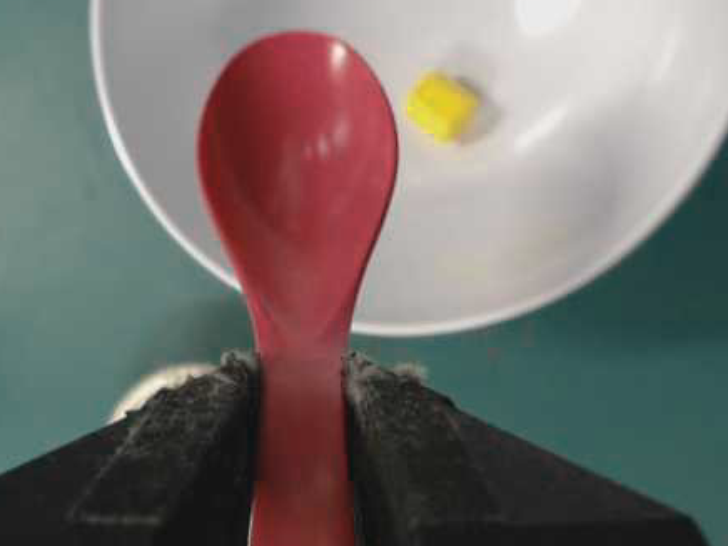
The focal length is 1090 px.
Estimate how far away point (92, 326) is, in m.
0.341
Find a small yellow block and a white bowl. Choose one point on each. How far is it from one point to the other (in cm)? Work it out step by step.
Small yellow block: pixel (444, 104), depth ≈ 29.3 cm
White bowl: pixel (603, 35), depth ≈ 27.6 cm
Difference across the image ≈ 4.1 cm
Depth difference = 29.3 − 27.6 = 1.7 cm
Distance = √(difference across the image² + depth difference²) = √(4.1² + 1.7²) = 4.4 cm
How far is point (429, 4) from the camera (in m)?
0.299
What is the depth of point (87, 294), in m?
0.341
